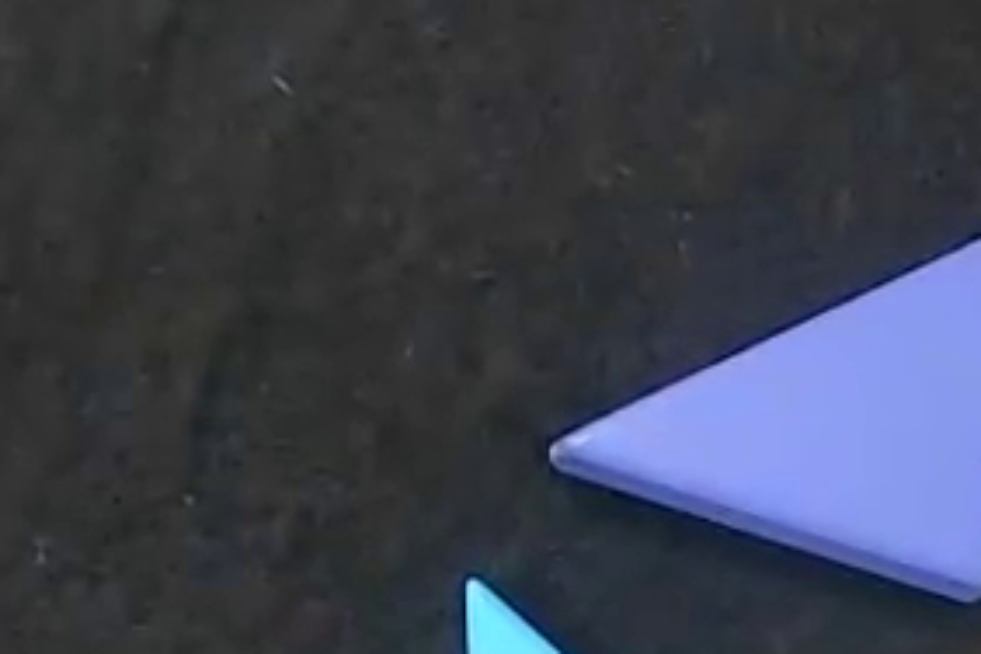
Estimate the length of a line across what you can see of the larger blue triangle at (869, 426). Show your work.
Actual span ≈ 3.3 cm
Opposite edges: (818, 318), (951, 597)
Span in pixels = √((951 - 818)² + (597 - 318)²) = 309 px
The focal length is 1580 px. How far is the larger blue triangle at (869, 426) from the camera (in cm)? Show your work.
Depth = focal length × actual span / span in pixels = 1580 × 3.3 / 309 = 16.9 cm
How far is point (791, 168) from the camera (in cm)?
17.9
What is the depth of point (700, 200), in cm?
17.8
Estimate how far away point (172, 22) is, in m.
0.177
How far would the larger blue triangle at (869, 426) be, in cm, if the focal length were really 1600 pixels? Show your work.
Depth = focal length × actual span / span in pixels = 1600 × 3.3 / 309 = 17.1 cm
